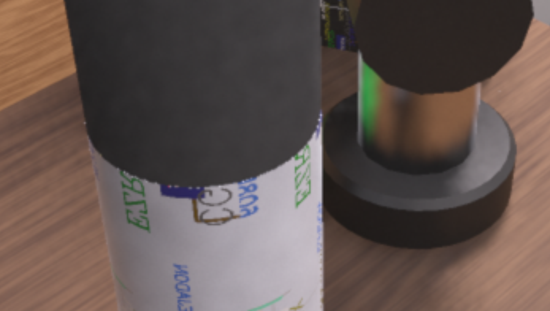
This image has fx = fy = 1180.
The surface at x=143, y=287 lies at roughly 461 millimeters from the camera.
The distance between the lens and the surface at x=114, y=208 is 443 millimeters.
The photo places the surface at x=130, y=199 at a depth of 430 millimeters.
In camera coordinates, the surface at x=416, y=238 has a depth of 597 millimeters.
In camera coordinates, the surface at x=243, y=278 has a depth of 448 millimeters.
Of the surface at x=148, y=229 and the surface at x=18, y=57, the more distant from the viewpoint is the surface at x=18, y=57.
The distance from the surface at x=18, y=57 to the surface at x=148, y=229 is 682 millimeters.
